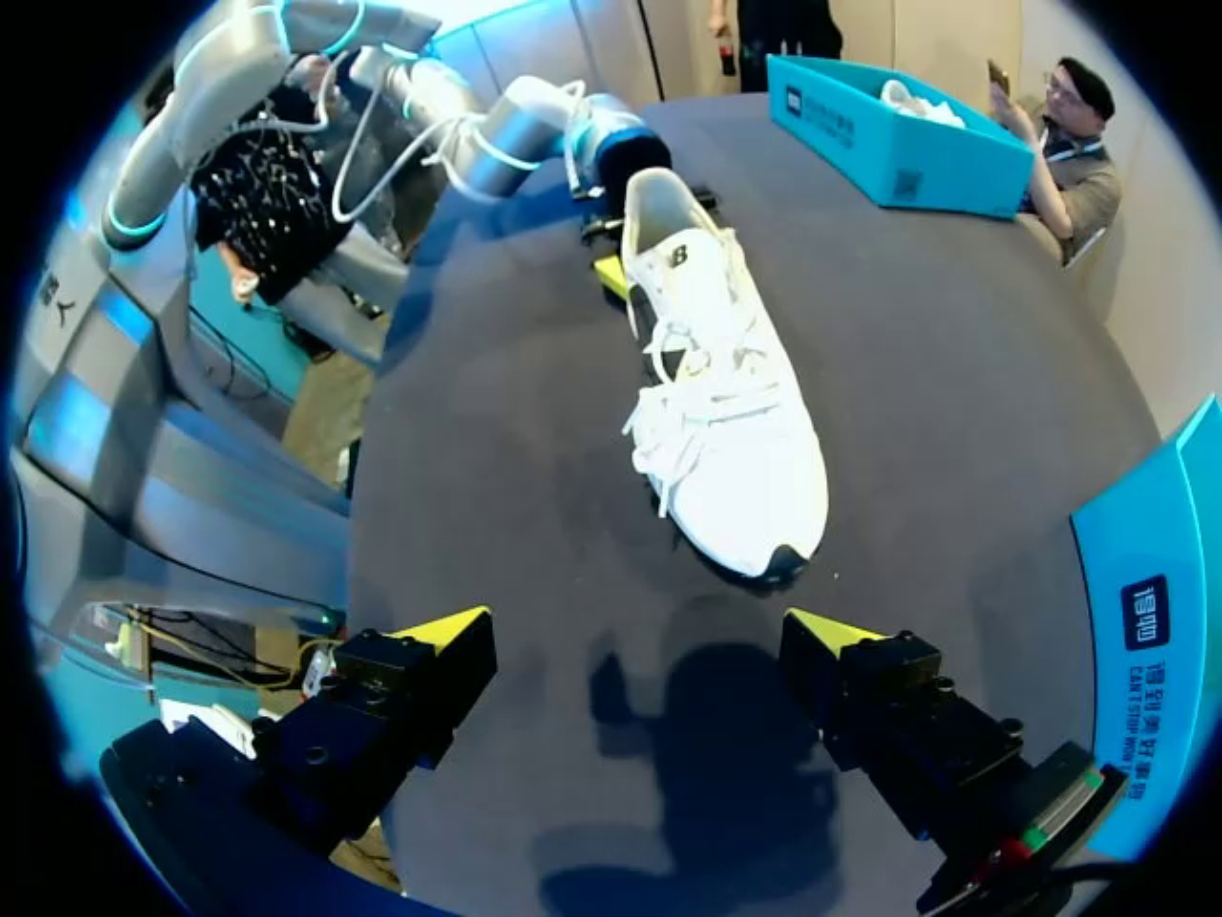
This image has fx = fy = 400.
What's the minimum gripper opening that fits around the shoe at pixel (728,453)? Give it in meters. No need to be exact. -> 0.09 meters
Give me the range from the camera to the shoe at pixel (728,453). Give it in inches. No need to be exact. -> 8 inches
